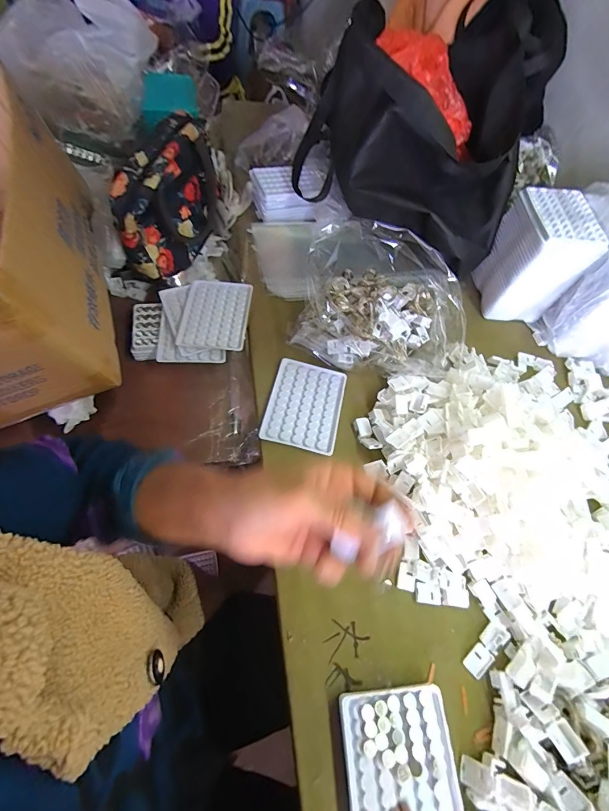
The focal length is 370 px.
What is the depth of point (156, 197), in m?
0.524
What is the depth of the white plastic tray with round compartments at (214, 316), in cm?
55.0
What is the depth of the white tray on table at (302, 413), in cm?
49.2
